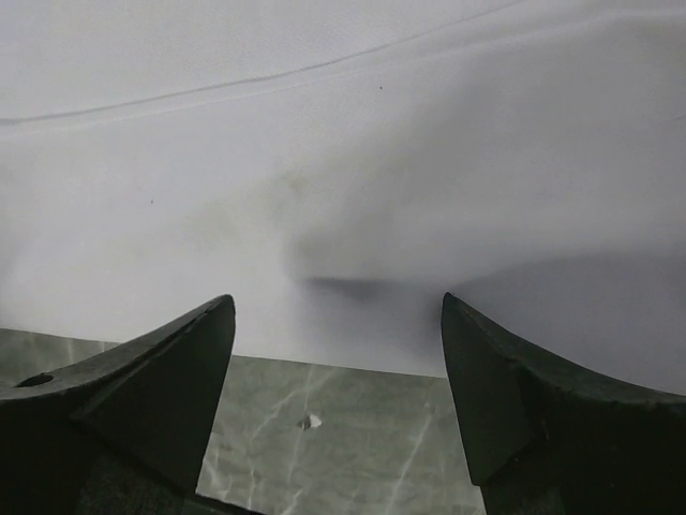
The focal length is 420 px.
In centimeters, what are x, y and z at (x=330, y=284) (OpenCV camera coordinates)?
(-0.8, 1.2, 16.8)

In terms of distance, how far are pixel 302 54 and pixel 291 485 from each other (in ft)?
0.668

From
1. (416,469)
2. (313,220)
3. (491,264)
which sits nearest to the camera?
(491,264)

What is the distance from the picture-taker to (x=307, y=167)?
0.155 metres

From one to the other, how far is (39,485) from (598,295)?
14.2 centimetres

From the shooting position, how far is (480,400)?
104 millimetres

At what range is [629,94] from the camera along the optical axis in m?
0.111

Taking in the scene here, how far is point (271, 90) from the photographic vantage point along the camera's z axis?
5.94 inches

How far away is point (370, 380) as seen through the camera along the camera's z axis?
17.6 cm

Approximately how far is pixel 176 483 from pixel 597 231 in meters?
0.134

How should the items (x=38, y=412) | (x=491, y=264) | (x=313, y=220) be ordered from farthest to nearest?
1. (x=313, y=220)
2. (x=491, y=264)
3. (x=38, y=412)

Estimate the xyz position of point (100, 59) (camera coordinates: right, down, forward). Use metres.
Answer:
(-0.107, -0.083, 0.177)

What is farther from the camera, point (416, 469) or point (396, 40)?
point (416, 469)

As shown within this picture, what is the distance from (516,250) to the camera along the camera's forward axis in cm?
13.6

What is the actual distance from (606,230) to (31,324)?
32.1 cm

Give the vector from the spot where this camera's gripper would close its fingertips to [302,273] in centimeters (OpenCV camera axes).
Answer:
(-1.4, -1.1, 2.2)

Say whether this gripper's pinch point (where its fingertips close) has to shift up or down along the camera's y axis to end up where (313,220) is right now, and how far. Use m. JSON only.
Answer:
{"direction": "up", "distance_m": 0.032}

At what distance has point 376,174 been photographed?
0.146m

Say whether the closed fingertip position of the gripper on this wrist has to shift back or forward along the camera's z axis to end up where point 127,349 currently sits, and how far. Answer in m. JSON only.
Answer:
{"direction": "back", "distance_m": 0.054}

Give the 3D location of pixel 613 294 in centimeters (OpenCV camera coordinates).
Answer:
(8.1, 1.2, 12.8)

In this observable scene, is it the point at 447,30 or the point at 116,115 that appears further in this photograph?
the point at 116,115

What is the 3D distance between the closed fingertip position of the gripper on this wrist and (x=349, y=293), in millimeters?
17

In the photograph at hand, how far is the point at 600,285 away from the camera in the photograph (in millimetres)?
129

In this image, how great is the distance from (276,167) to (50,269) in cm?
17.0

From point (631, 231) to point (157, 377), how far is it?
0.132 m

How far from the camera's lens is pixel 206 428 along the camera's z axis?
0.122m

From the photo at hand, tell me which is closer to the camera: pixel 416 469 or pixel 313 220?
pixel 313 220
